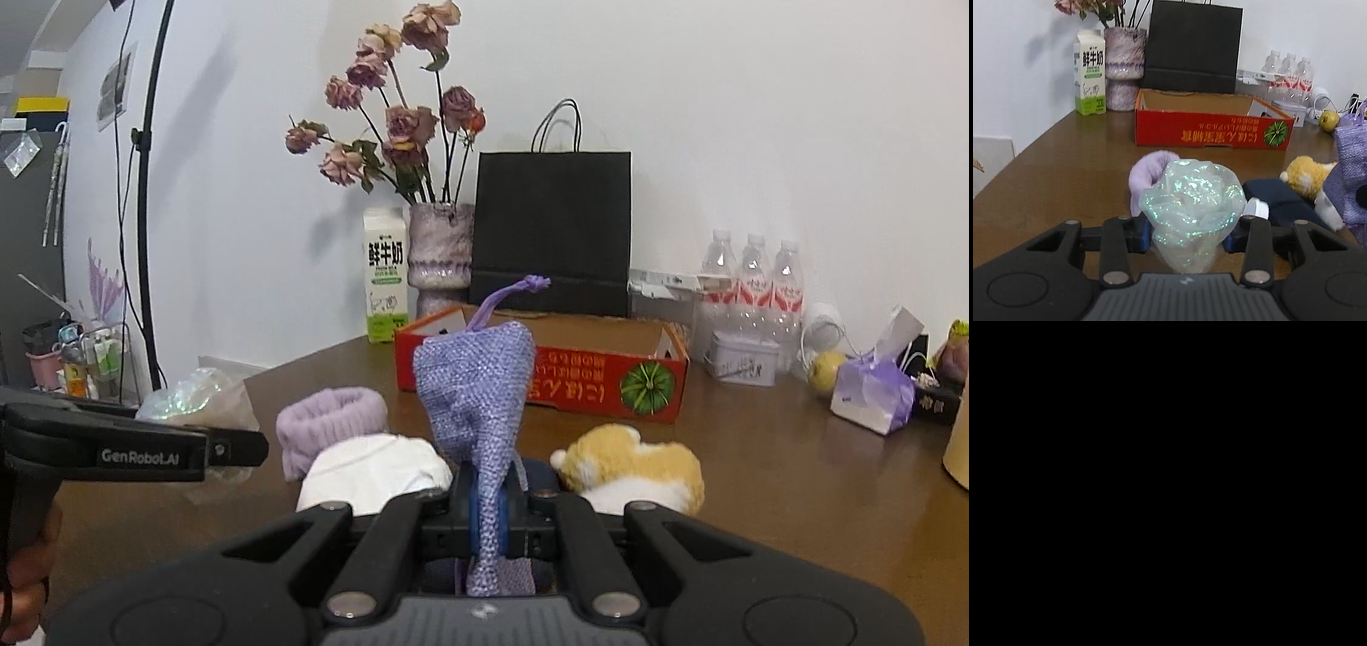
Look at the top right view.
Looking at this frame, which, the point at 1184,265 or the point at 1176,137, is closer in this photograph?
the point at 1184,265

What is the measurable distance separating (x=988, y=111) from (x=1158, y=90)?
74.6cm

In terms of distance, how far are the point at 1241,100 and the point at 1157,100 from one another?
238mm

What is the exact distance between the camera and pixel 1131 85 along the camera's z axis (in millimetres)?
656

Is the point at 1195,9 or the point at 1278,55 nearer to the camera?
the point at 1195,9

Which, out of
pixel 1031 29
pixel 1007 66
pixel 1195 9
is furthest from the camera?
pixel 1007 66

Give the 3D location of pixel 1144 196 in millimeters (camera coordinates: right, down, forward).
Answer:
(-12, 17, 115)

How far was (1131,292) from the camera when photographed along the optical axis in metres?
0.06

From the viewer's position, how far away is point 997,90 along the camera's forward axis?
748mm

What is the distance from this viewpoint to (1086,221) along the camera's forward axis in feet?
0.85

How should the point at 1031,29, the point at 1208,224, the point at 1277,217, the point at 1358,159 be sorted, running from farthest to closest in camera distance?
the point at 1031,29, the point at 1277,217, the point at 1358,159, the point at 1208,224

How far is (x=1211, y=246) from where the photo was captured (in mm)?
102

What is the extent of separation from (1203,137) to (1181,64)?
0.28 m

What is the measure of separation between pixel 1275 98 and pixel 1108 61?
0.53 m

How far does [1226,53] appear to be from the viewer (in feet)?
1.99

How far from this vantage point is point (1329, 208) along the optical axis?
0.792 ft

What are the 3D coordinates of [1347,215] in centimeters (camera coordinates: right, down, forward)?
(15.4, 5.0, 16.6)

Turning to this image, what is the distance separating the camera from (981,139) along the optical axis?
0.82 m

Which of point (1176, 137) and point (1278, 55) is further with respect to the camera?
point (1278, 55)

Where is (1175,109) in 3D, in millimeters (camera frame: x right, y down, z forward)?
(14, -139, 658)

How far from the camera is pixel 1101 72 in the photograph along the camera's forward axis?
1.987 ft

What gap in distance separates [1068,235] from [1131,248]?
0.03m

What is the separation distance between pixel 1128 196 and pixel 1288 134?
359 millimetres
